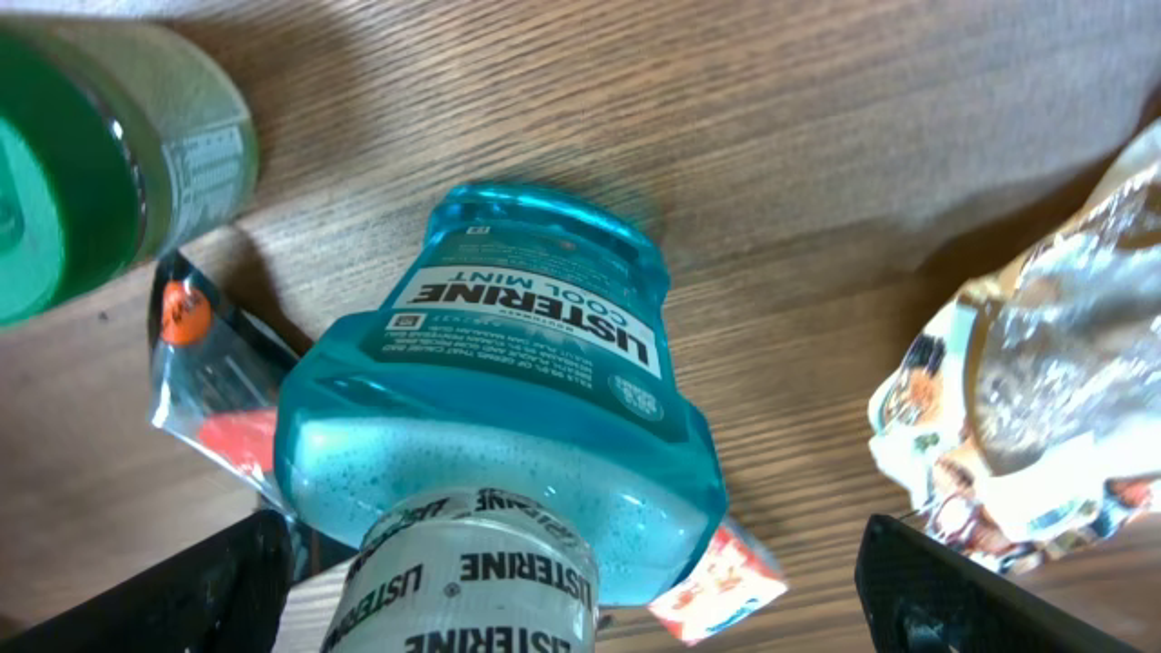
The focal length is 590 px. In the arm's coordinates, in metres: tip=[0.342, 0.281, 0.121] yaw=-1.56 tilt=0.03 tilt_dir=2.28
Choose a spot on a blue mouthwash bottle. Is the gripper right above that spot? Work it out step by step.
Blue mouthwash bottle: pixel (490, 389)
Going straight down, the gripper lands at: (573, 532)
Gap right in the image ~ -0.014 m
Gap up in the image ~ 0.022 m
Image right, in the arm's axes = (cos(yaw), sin(yaw)) = (cos(-1.56), sin(-1.56)) = (0.011, -1.000)
Image up, in the arm's axes = (-sin(yaw), cos(yaw)) = (1.000, 0.011)
Move = gap right * image right + gap up * image up = -0.014 * (0.011, -1.000) + 0.022 * (1.000, 0.011) = (0.022, 0.014) m
New position = tip + move = (0.342, 0.281) + (0.022, 0.014) = (0.364, 0.295) m
Distance to move = sqrt(0.022**2 + 0.014**2) = 0.026 m
Lined up (within 0.02 m)? 0.026 >= 0.02, so no
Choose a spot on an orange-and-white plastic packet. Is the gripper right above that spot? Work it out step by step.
Orange-and-white plastic packet: pixel (735, 581)
Going straight down, the gripper lands at: (573, 532)
Gap right in the image ~ 0.064 m
Gap up in the image ~ -0.128 m
Image right, in the arm's axes = (cos(yaw), sin(yaw)) = (cos(-1.56), sin(-1.56)) = (0.011, -1.000)
Image up, in the arm's axes = (-sin(yaw), cos(yaw)) = (1.000, 0.011)
Move = gap right * image right + gap up * image up = 0.064 * (0.011, -1.000) + (-0.128) * (1.000, 0.011) = (-0.127, -0.065) m
New position = tip + move = (0.342, 0.281) + (-0.127, -0.065) = (0.215, 0.216) m
Distance to move = sqrt((-0.127)**2 + (-0.065)**2) = 0.143 m
Lined up (within 0.02 m)? 0.143 >= 0.02, so no
